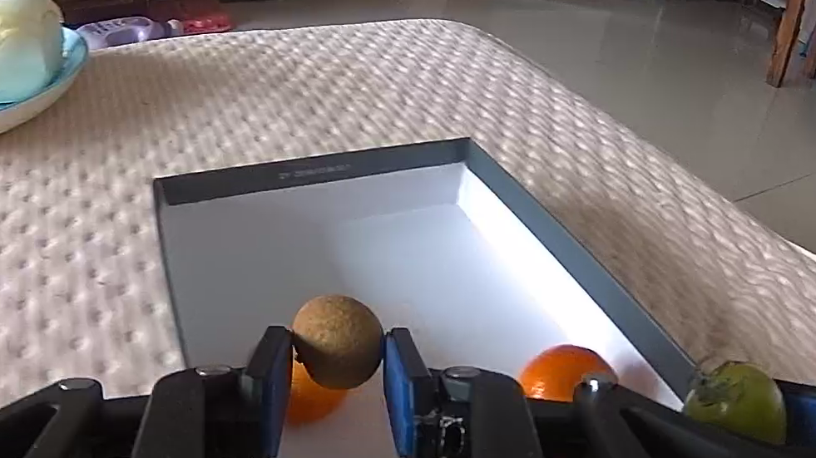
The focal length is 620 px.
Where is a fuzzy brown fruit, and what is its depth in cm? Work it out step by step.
Location: (338, 335)
Edges: (337, 295), (337, 389)
Span in the image = 389 - 295 = 94 px
Physical span ~ 2.3 cm
Distance = focal length * physical span / span in the image = 620 * 2.3 / 94 = 15.2 cm
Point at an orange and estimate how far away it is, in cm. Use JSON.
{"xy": [555, 372], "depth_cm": 20.7}
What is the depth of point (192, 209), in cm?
29.4
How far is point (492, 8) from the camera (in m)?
2.463
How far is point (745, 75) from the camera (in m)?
2.209
